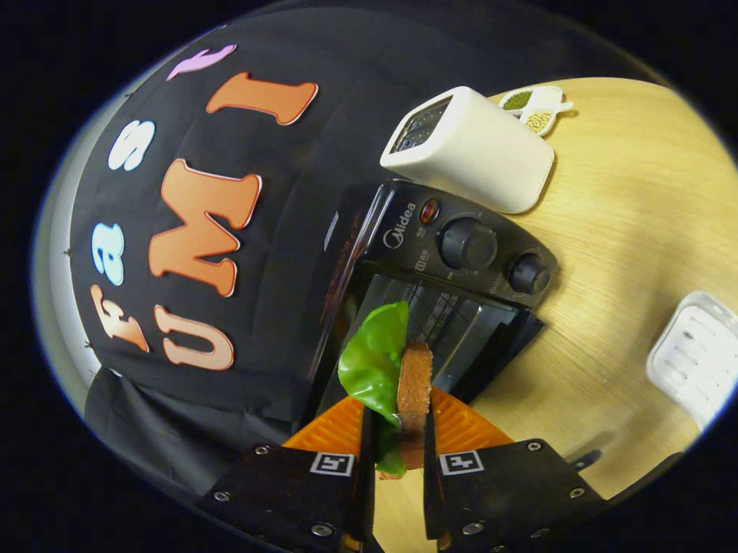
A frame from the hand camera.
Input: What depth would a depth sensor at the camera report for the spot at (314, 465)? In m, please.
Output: Around 0.060 m.
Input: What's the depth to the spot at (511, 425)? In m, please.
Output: Maybe 0.176 m.
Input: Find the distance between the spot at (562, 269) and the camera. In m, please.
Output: The spot at (562, 269) sits about 0.196 m away.
